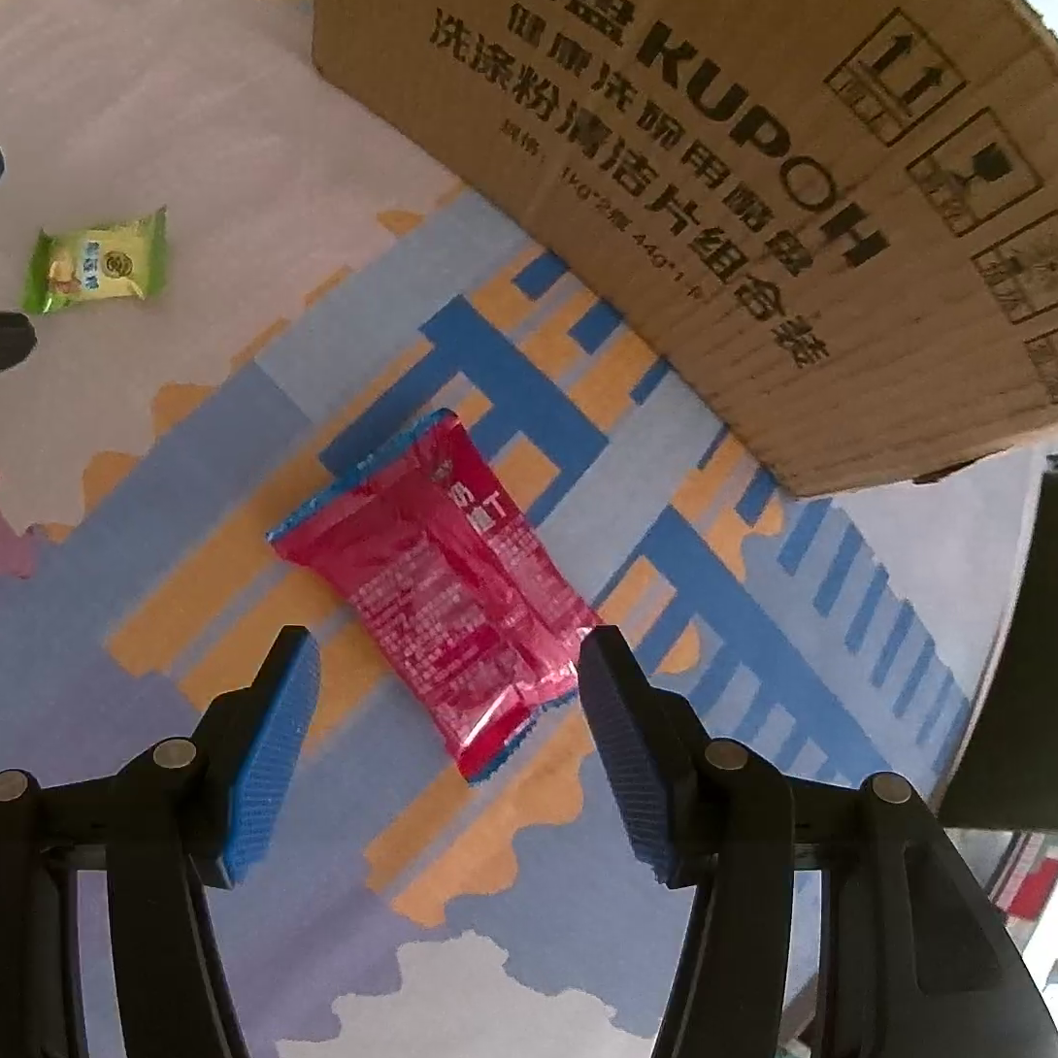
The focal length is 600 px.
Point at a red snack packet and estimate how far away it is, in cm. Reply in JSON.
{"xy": [416, 538], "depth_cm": 13.5}
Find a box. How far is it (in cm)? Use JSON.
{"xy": [702, 48], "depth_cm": 8.5}
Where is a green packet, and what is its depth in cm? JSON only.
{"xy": [103, 262], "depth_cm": 13.5}
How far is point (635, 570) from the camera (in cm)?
16.2
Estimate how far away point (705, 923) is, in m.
0.047
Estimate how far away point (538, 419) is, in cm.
16.5
